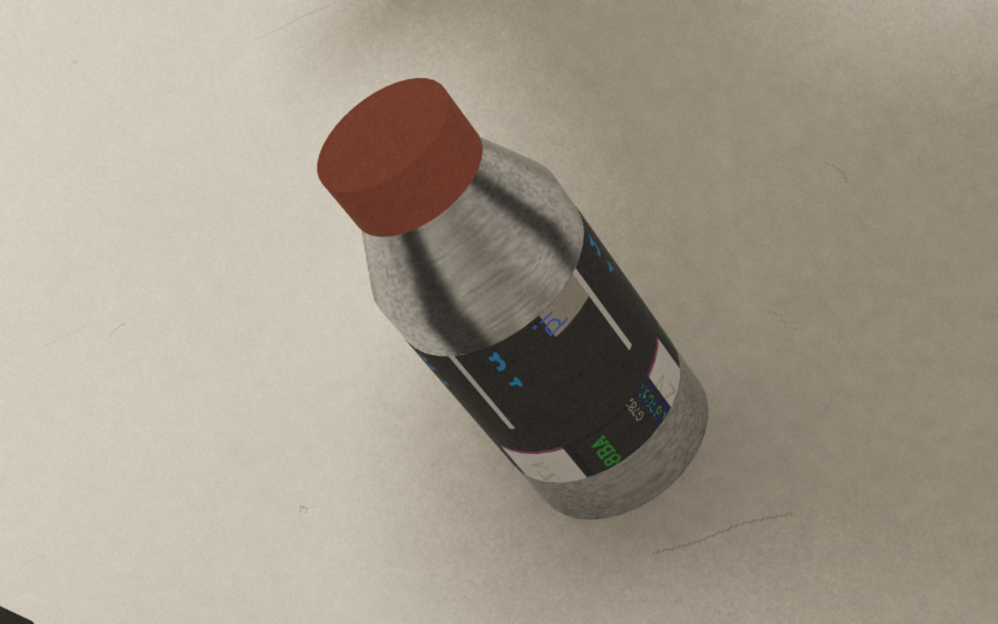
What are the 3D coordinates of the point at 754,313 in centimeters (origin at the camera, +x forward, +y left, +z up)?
(39.2, -5.9, 0.0)

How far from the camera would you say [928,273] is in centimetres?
37.3

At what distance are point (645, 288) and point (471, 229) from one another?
0.331 feet

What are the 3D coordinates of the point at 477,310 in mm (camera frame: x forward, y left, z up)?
(330, 4, 0)

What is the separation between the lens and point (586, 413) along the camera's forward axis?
0.352m

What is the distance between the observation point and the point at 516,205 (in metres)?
0.330

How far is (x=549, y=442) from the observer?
0.357m

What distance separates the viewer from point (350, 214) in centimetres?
32.8

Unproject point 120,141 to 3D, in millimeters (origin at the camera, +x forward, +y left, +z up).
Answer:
(613, 137, 62)

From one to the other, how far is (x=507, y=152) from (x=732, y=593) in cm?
10.0

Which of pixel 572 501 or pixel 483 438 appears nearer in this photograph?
pixel 572 501

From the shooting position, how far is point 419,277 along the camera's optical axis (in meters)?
0.330

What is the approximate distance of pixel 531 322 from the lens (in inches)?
13.18

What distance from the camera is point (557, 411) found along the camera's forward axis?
35.0 centimetres

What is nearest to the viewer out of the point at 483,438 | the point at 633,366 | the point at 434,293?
the point at 434,293

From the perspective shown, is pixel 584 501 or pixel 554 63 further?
pixel 554 63

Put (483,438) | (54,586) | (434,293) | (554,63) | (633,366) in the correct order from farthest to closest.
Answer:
(554,63) → (54,586) → (483,438) → (633,366) → (434,293)

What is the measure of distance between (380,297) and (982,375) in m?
0.124

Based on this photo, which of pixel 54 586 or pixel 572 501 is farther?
pixel 54 586

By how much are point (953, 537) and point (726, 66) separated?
17.3 centimetres

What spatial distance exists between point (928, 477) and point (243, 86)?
328 mm

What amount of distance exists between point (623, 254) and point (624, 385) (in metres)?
0.082

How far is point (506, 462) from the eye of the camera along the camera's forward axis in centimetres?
40.3
